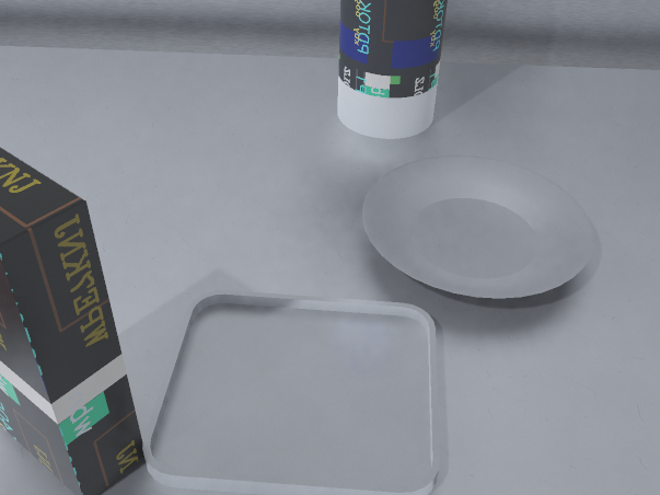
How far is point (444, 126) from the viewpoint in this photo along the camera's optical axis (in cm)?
66.2

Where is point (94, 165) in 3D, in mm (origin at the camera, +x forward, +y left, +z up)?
(601, 189, 66)

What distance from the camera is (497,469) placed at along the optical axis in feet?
1.29

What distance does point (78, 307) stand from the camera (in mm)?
310

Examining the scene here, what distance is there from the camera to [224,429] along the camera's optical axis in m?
0.41

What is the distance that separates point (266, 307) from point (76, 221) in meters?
0.20

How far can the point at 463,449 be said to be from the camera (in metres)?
0.40

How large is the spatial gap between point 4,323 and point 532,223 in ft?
1.23

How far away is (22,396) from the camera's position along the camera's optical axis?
348mm

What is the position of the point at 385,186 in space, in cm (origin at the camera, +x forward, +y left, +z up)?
(55.7, -4.2, 4.6)

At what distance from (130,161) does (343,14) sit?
0.21m

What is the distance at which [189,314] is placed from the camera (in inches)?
18.12

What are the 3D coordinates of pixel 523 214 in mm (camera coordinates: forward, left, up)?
(555, -147, 25)

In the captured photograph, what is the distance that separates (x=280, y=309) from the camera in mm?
477

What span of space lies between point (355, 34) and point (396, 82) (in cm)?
5.2

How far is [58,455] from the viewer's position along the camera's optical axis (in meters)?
0.36
